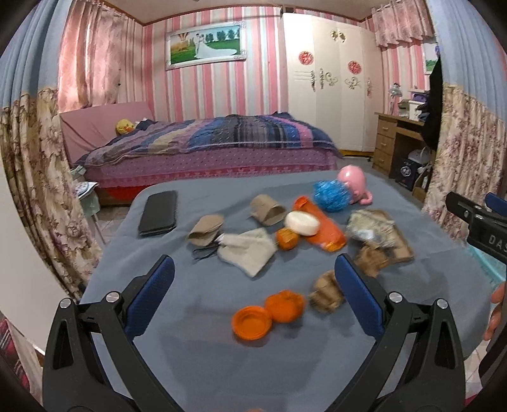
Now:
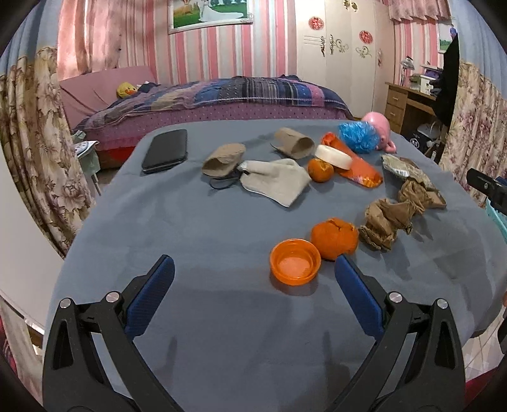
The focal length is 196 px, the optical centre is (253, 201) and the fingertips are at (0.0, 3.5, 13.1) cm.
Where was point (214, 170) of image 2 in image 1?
[198, 239]
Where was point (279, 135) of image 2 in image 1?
[255, 204]
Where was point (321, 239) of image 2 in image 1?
[271, 308]
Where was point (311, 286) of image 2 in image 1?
[263, 341]
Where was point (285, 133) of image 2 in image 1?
[260, 201]
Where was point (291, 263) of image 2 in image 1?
[248, 323]
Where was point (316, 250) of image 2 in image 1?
[268, 315]
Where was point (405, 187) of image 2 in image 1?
[360, 254]
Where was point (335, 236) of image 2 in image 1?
[282, 306]
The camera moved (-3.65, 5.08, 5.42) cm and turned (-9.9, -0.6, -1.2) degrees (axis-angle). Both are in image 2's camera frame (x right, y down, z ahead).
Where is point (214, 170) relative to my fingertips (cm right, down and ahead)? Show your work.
Same point in image 1: (198, 239)
Lens distortion: too large to triangulate
Depth by eye: about 26.2 cm
Right of the camera: about -5.3 cm
Down from the camera: about -4.3 cm
Offset = (right, down, depth) - fingertips = (-5.3, -4.3, 26.2) - (0.0, 3.5, 13.1) = (-5.3, -7.8, 13.1) cm
Between the fingers? no
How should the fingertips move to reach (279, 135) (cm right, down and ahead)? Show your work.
Same point in image 1: (255, 204)
Lens distortion: too large to triangulate
Depth by eye: about 31.5 cm
Right of the camera: about 4.4 cm
Down from the camera: about -11.1 cm
Offset = (right, down, depth) - fingertips = (4.4, -11.1, 31.5) - (0.0, 3.5, 13.1) = (4.4, -14.6, 18.4) cm
Between the fingers? no
